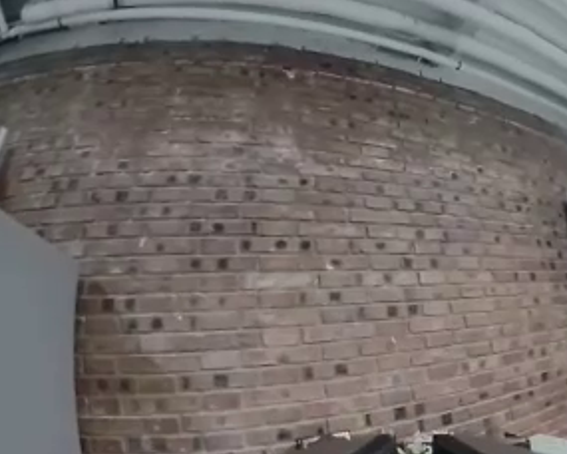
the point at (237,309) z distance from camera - 94.7 centimeters
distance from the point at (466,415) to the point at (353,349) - 50.0 centimeters
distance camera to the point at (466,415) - 78.1 centimeters
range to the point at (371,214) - 108.7 centimeters
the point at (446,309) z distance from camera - 94.2 centimeters
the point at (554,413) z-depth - 74.1 centimeters
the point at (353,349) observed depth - 89.4 centimeters
